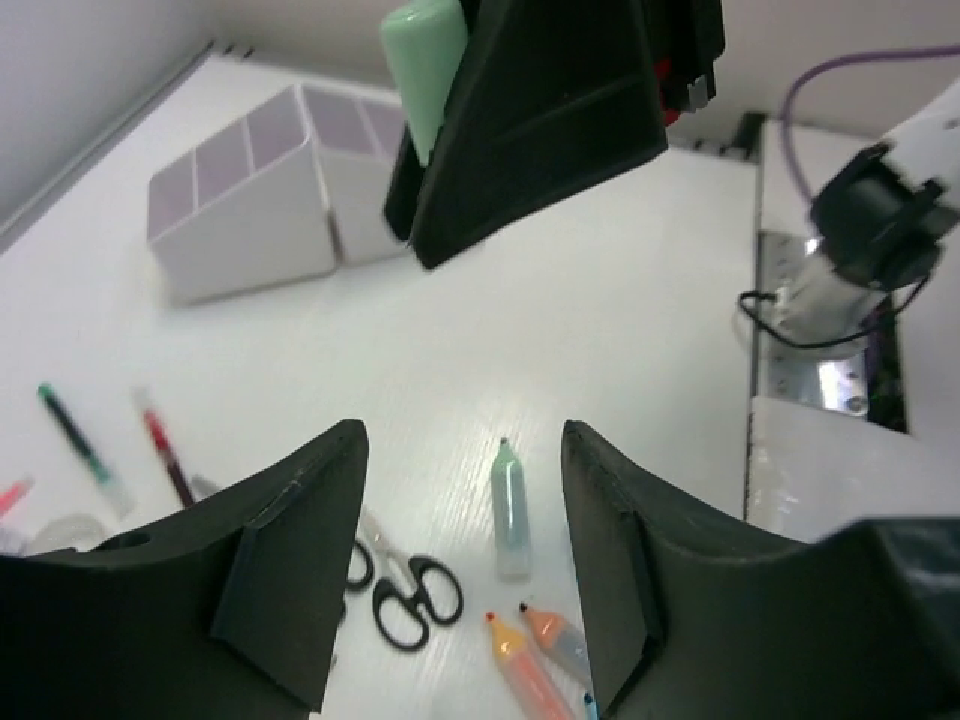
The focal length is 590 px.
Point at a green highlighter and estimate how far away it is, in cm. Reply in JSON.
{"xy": [425, 33], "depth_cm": 14.6}
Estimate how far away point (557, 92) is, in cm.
15.5
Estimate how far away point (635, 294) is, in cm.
54.5
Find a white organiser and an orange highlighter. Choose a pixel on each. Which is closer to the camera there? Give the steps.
White organiser: pixel (242, 210), depth ≈ 46.0 cm
Orange highlighter: pixel (534, 690), depth ≈ 35.2 cm
Compare the depths: 35.2 < 46.0
Closer to the camera: orange highlighter
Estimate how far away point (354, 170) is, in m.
0.46
